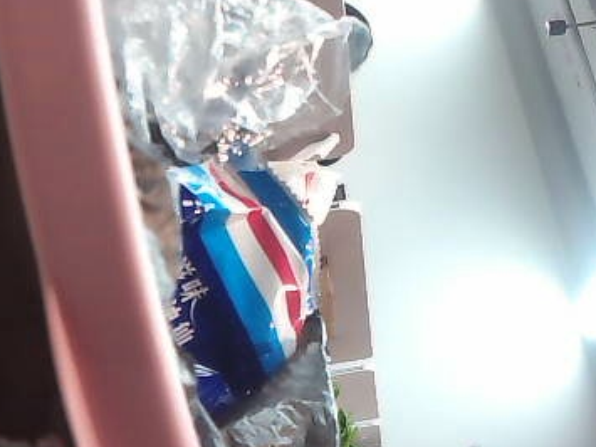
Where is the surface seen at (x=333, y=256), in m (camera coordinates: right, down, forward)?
(0.067, 0.062, 1.455)

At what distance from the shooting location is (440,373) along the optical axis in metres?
4.98

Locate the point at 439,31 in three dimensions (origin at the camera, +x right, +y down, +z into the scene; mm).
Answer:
(1080, -1474, 5713)

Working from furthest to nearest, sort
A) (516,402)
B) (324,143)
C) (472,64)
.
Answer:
(472,64)
(516,402)
(324,143)

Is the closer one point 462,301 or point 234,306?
point 234,306

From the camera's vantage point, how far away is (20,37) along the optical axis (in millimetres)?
100

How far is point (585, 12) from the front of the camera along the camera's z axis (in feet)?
15.55

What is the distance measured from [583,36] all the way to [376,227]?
1.85 metres

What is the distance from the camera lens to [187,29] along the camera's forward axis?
0.18 m

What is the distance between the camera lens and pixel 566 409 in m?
4.89

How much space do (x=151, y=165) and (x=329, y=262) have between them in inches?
53.77

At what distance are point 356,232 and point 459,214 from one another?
4.04m

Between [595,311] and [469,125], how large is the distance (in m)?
1.55

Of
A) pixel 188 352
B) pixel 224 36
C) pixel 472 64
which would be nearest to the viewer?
pixel 224 36

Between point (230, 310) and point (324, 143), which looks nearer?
point (230, 310)

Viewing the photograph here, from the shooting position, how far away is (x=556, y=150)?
537.9 cm

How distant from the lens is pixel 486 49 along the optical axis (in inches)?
222.67

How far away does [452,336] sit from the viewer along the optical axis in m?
5.04

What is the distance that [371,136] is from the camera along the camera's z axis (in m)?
5.46

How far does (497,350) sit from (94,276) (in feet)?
16.92

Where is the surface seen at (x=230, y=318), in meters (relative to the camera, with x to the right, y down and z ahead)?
(-0.022, 0.032, 0.261)

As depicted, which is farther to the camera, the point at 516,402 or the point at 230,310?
the point at 516,402
